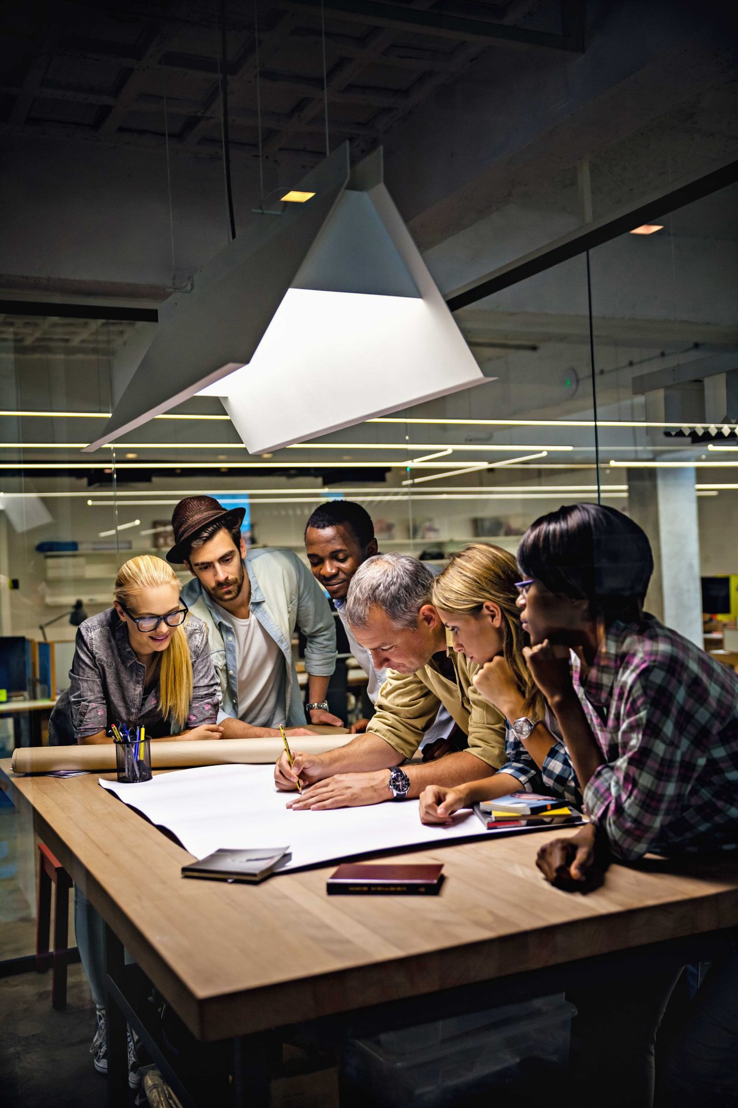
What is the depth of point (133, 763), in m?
2.428
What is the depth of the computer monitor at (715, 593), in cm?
211.7
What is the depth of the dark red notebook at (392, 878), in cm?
143.2
